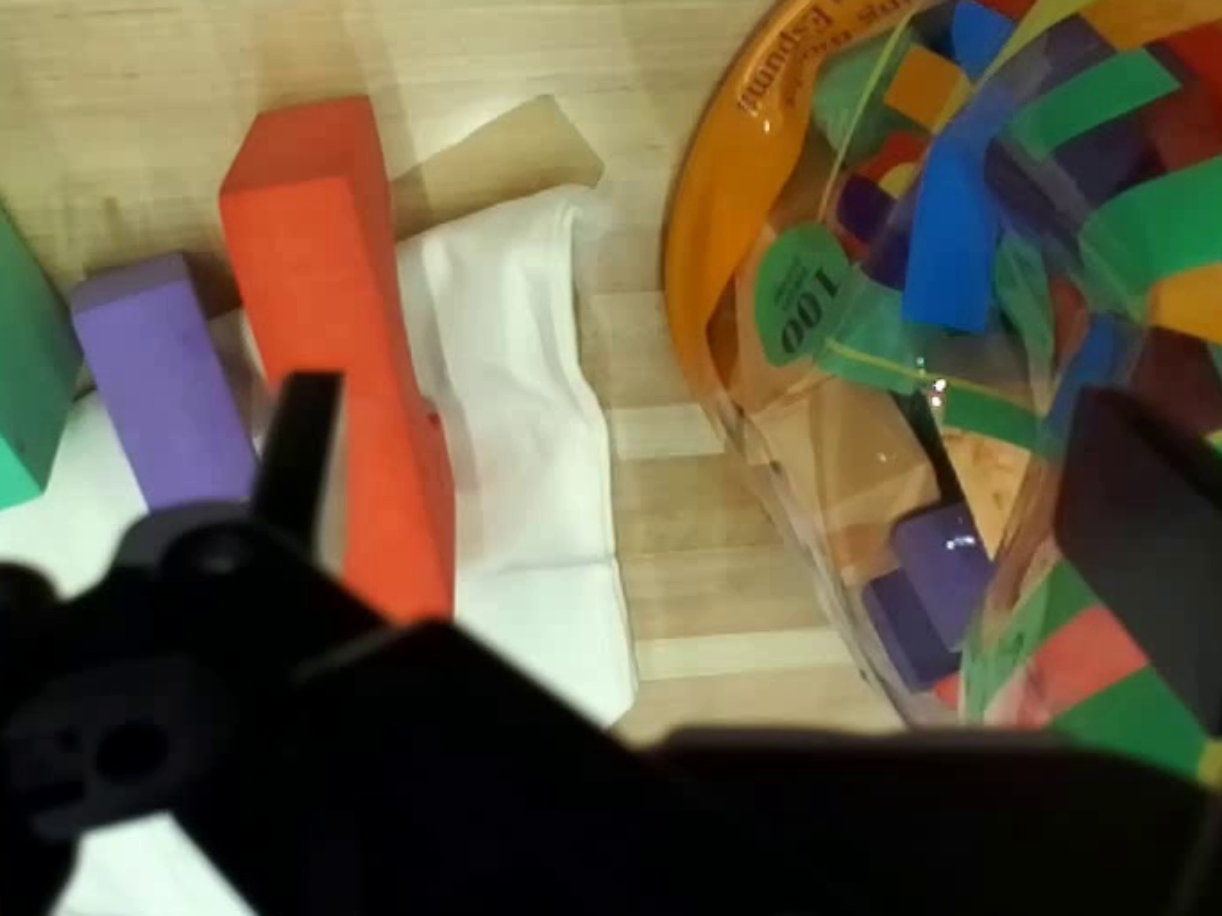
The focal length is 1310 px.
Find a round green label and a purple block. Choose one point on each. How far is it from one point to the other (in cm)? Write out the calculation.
Round green label: at (806, 265), depth: about 37.6 cm
Purple block: at (138, 319), depth: about 39.7 cm
Difference across the image: about 19.7 cm
Depth difference = 39.7 - 37.6 = 2.1 cm
Distance = sqrt(difference across the image^2 + depth difference^2) = sqrt(19.7^2 + 2.1^2) = 19.8 cm
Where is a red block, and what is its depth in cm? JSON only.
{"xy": [305, 188], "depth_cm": 33.7}
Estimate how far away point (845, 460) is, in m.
0.367
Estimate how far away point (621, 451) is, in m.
0.496
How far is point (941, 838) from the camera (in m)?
0.085
